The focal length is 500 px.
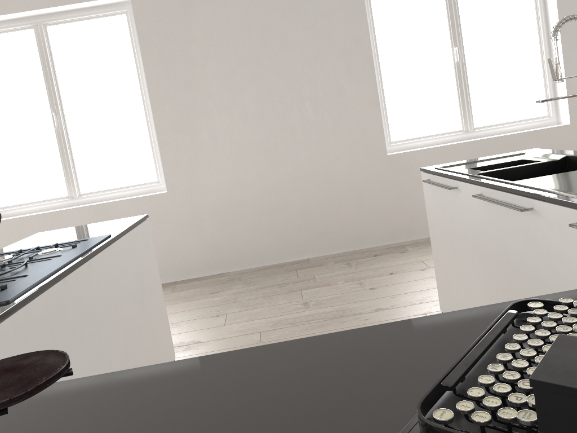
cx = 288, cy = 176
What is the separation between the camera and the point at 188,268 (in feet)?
15.1

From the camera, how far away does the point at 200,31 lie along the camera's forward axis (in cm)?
444

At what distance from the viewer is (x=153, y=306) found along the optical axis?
2417mm

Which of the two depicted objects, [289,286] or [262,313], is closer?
[262,313]

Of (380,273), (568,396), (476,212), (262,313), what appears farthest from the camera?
(380,273)

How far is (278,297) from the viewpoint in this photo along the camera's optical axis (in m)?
3.67

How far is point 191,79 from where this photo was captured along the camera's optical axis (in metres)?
4.47

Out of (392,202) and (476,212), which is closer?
(476,212)

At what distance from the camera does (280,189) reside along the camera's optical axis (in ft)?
15.1

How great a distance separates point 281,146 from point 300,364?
12.9 ft

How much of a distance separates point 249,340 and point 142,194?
2.24 m

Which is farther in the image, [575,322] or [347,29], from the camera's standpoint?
[347,29]

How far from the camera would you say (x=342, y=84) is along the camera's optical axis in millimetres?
4530

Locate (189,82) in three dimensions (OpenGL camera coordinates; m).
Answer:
(-0.89, 0.84, -4.47)

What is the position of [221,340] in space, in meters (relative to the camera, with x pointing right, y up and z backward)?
(-0.41, -1.00, -3.05)

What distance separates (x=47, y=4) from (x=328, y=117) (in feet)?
8.72

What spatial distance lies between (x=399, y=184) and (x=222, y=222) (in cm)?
168

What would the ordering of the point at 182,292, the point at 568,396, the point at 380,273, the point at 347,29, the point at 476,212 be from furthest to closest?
the point at 347,29 > the point at 182,292 > the point at 380,273 > the point at 476,212 > the point at 568,396

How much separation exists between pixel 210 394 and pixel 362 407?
0.20m

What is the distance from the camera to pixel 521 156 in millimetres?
2461

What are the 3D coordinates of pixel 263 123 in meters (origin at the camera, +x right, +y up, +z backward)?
(-0.22, 0.48, -4.53)

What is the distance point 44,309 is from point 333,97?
3.52m

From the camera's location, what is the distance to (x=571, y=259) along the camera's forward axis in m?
1.38
